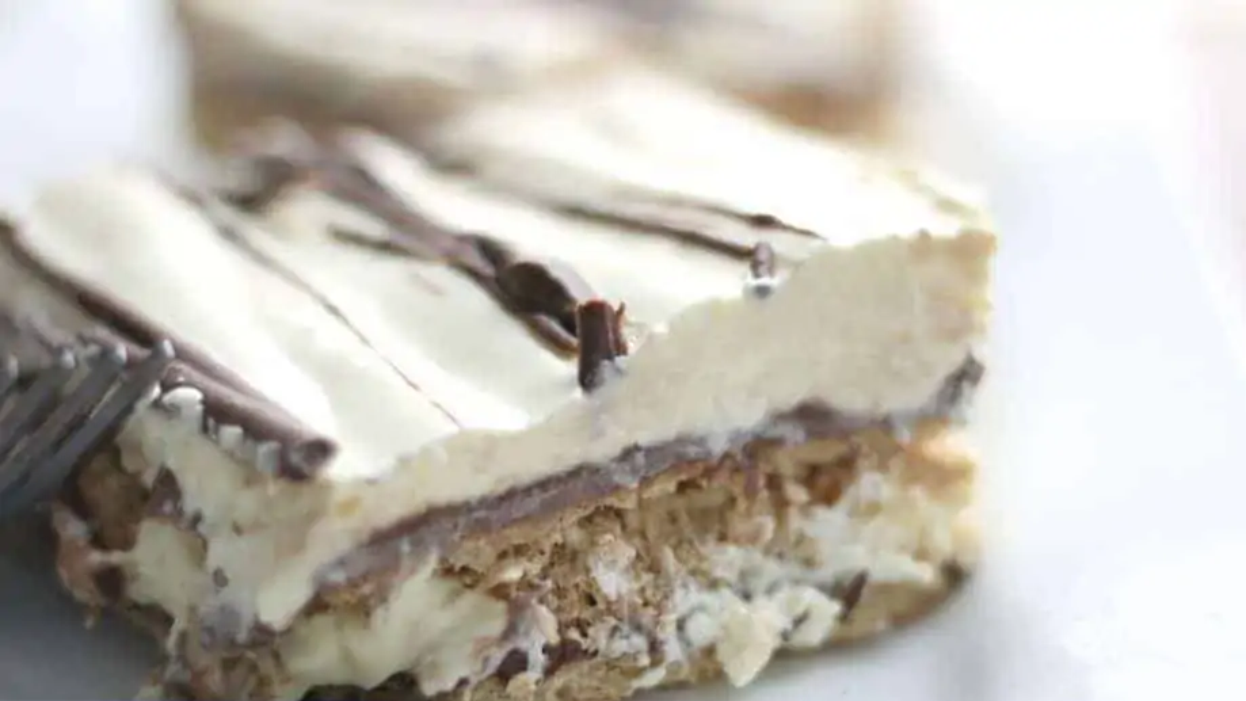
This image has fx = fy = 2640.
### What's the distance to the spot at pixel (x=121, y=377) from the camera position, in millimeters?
194 millimeters

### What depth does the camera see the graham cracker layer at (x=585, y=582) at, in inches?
8.1 inches

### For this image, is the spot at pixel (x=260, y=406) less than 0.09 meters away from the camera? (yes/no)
no

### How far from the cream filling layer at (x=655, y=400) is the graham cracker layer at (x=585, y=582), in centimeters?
1.6 centimeters

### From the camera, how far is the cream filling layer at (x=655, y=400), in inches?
7.9 inches

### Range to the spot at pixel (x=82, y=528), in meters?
0.206 meters

